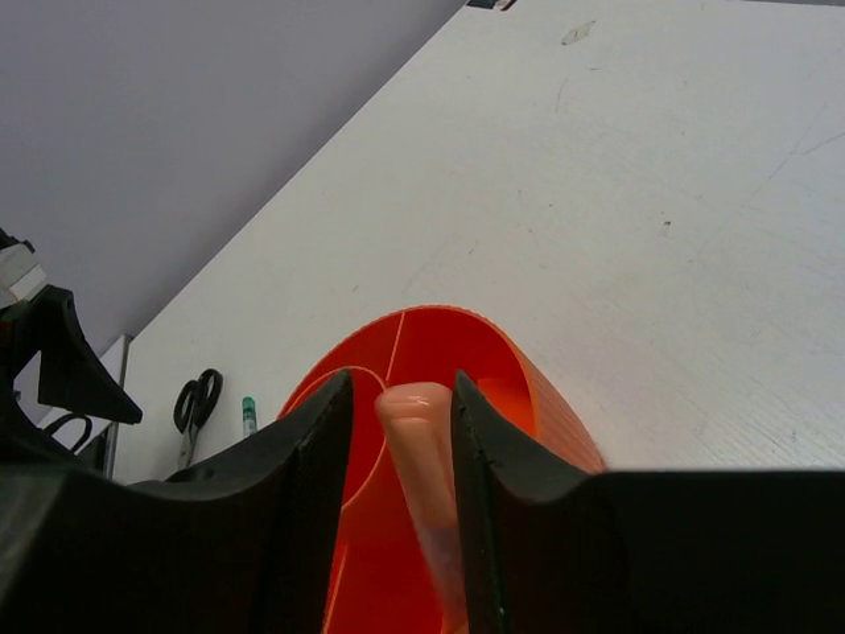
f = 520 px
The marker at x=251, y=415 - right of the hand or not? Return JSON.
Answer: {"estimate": false}
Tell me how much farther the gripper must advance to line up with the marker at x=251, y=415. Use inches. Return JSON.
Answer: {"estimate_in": 5.5}
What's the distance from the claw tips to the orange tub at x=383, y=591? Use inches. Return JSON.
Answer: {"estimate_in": 3.9}
